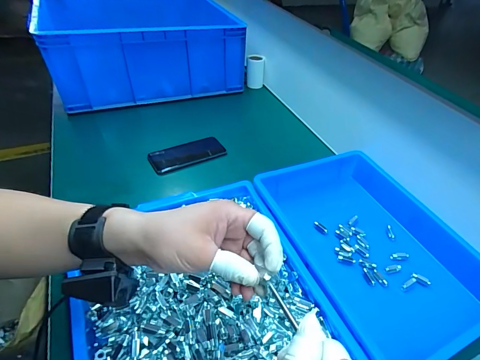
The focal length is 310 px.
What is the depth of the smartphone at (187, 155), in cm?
66.4
